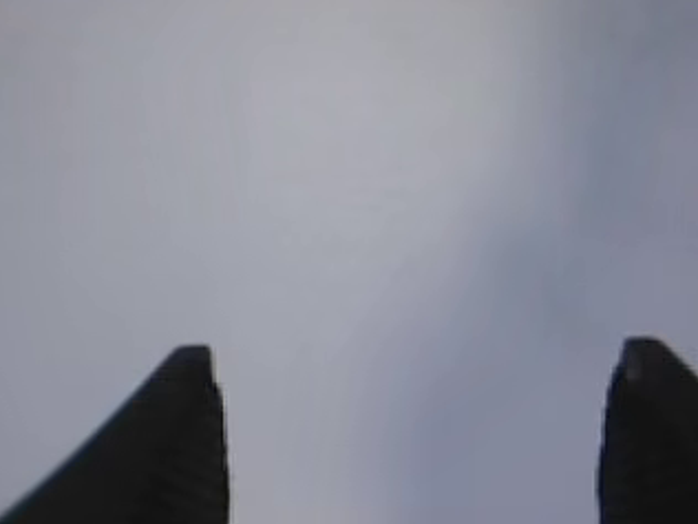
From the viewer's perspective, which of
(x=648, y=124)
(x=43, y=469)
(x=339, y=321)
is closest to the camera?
(x=648, y=124)

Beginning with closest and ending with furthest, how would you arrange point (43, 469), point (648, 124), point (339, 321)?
point (648, 124)
point (339, 321)
point (43, 469)

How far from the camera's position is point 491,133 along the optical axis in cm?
23.0

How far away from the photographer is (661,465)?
9.6 centimetres

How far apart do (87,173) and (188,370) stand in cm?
13.8

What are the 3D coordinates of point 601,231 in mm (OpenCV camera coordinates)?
(56, -7, 239)

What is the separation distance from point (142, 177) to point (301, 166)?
0.04 metres

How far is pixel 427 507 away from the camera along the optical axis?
0.28 m

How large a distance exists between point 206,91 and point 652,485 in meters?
0.15

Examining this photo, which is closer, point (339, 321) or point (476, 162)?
point (476, 162)

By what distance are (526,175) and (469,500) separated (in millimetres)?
89

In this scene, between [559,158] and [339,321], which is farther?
[339,321]

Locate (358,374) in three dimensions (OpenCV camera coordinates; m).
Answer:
(0.002, 0.026, 0.261)

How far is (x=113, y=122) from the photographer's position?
235 millimetres

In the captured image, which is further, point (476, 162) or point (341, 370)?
point (341, 370)

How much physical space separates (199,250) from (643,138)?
102 millimetres

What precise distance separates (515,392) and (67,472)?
178 millimetres

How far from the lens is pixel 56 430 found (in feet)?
0.90

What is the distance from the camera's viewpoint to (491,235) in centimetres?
24.2

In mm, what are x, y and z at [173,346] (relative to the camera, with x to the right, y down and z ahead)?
(-41, 19, 260)

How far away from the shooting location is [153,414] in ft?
0.34

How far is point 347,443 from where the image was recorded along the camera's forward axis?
0.887ft

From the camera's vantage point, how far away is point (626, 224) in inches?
9.39
